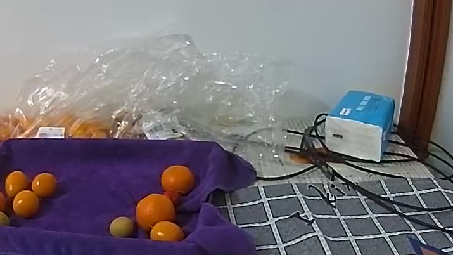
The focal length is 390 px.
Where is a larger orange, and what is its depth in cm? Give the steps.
Position in the image: (155, 208)
Opposite edges: (136, 218), (171, 203)
Size in the image = sqrt((171 - 136)**2 + (218 - 203)**2) = 38 px
Actual size ~ 4.0 cm
Depth = focal length * actual size / size in the image = 390 * 4.0 / 38 = 41.1 cm
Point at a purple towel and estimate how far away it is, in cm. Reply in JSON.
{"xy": [102, 176], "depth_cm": 51.2}
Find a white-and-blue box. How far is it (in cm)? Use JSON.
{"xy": [359, 125], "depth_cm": 52.5}
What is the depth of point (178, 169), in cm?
47.2
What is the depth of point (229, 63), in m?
0.562
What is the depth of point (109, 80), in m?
0.603
